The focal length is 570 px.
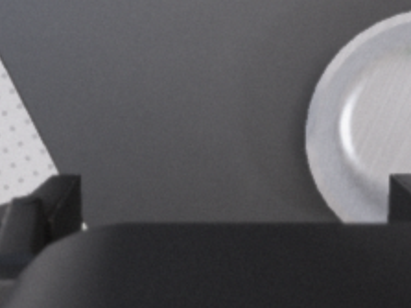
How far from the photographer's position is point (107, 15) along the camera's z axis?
8.11 inches

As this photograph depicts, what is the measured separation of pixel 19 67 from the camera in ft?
0.689

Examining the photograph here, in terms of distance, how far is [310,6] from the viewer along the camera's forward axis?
207mm

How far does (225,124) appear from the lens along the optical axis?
0.217m

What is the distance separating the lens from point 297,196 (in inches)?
8.84

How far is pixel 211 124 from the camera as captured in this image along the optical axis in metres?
0.217

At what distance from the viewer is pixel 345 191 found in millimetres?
212

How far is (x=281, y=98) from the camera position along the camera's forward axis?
215mm
